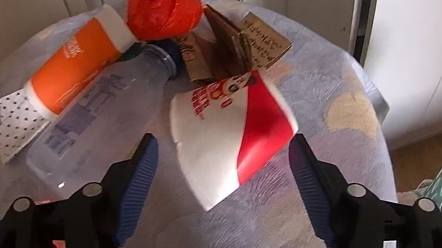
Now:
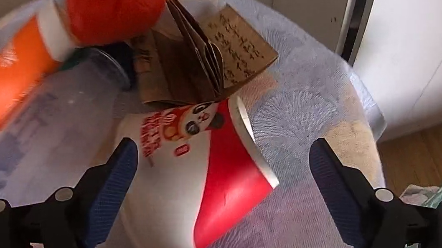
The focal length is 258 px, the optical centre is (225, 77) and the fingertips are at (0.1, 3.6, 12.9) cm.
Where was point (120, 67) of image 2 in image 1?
[170, 57]
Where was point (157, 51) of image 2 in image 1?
[198, 46]
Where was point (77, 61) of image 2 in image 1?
[133, 54]
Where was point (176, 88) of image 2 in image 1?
[216, 71]
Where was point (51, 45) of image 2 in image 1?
[114, 39]
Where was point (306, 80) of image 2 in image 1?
[315, 65]
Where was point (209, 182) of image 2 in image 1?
[247, 127]
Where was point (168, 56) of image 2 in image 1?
[206, 51]
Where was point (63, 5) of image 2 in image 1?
[121, 9]
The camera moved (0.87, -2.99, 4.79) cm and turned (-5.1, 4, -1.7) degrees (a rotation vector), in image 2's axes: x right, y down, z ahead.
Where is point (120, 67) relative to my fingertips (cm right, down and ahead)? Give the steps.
Same point in image 1: (170, 57)
Lens distortion: small
Corrected for the turn = (170, 57) rotated by (5.1, -4, 1.7) degrees = (151, 31)
Shift in y = 31 - 67 = -36 px
Pixels from centre = 31 - 77 = -46 px
Depth = (focal length * move down - pixels from centre * move ahead) / shift = (258 * (-2.99) - (-46) * 4.79) / (-36) = (-771.42 - (-220.34)) / (-36) = -551.08 / (-36) = 15.3 cm
Right of the camera ~ -6.6 cm
Down from the camera ~ -0.6 cm
From the fingertips = (right, down, depth) - fingertips = (-6.6, -0.6, 15.3) - (0.1, 3.6, 12.9) = (-6.7, -4.2, 2.4) cm
Would closing now pinch that exact spot? no
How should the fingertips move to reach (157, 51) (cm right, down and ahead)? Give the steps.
Same point in image 1: (198, 46)
Lens distortion: small
Corrected for the turn = (198, 46) rotated by (5.1, -4, 1.7) degrees = (180, 21)
Shift in y = 21 - 51 = -30 px
Pixels from centre = 21 - 77 = -56 px
Depth = (focal length * move down - pixels from centre * move ahead) / shift = (258 * (-2.99) - (-56) * 4.79) / (-30) = (-771.42 - (-268.24)) / (-30) = -503.18 / (-30) = 16.8 cm
Right of the camera = (x - centre x) * depth / focal length = (157 - 225) * 16.8 / 258 = -4.4 cm
Down from the camera = (y - centre y) * depth / focal length = (51 - 77) * 16.8 / 258 = -1.7 cm
From the fingertips = (right, down, depth) - fingertips = (-4.4, -1.7, 16.8) - (0.1, 3.6, 12.9) = (-4.5, -5.3, 3.9) cm
Would closing now pinch that exact spot? no
